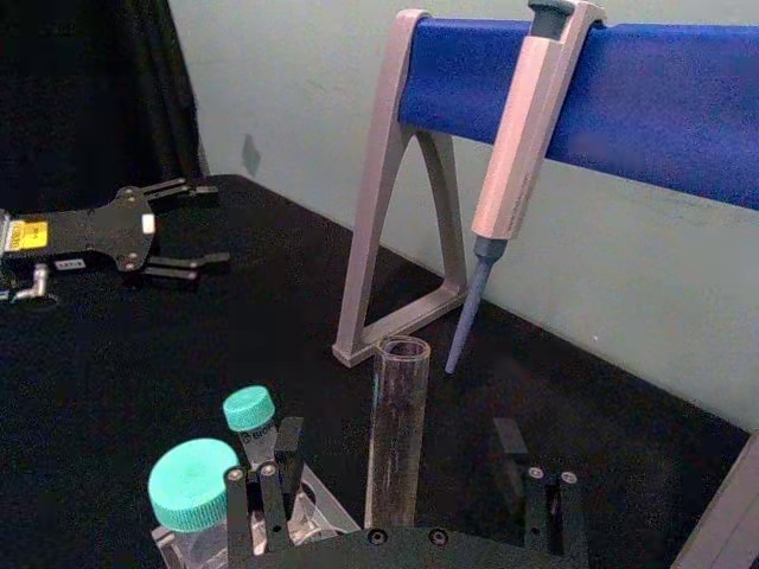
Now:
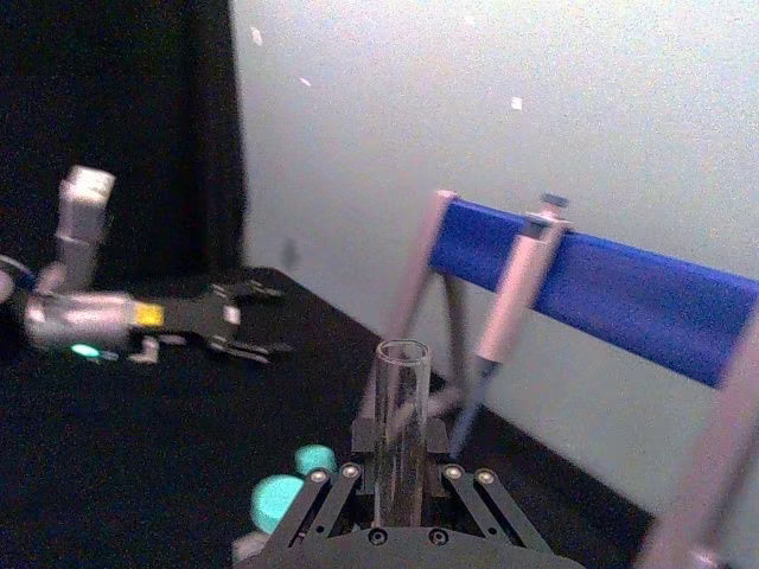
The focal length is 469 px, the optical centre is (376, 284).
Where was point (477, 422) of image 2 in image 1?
[477, 322]
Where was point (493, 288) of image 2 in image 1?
[490, 137]
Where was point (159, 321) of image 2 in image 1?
[42, 242]
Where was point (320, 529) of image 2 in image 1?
on the gripper
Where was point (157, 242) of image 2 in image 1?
[97, 159]
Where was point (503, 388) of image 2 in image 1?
[509, 271]
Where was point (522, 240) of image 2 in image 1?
[528, 43]
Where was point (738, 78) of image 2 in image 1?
out of view
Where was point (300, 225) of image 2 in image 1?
[254, 115]
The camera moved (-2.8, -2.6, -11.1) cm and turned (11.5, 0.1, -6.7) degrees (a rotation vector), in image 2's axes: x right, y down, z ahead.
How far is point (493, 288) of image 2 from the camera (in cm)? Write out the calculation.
Match in image 1: (490, 137)
Lens distortion: small
Corrected for the turn = (490, 137) rotated by (-11.5, -0.1, 6.7) degrees = (495, 249)
Shift in y = 249 − 288 = -39 px
Pixels from centre = 249 − 284 = -35 px
Depth = (focal length × move down − pixels from centre × move ahead) / shift = (469 × (-2.6) − (-35) × (-11.1)) / (-39) = (-1219.4 − 388.5) / (-39) = -1607.9 / (-39) = 41.2 cm
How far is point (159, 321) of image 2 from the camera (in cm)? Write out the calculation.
Match in image 1: (42, 242)
Lens distortion: small
Corrected for the turn = (42, 242) rotated by (-11.5, -0.1, 6.7) degrees = (44, 298)
Shift in x = 44 − 159 = -115 px
Pixels from centre = 44 − 376 = -332 px
Depth = (focal length × move right − pixels from centre × move ahead) / shift = (469 × (-2.8) − (-332) × (-11.1)) / (-115) = (-1313.2 − 3685.2) / (-115) = -4998.4 / (-115) = 43.5 cm
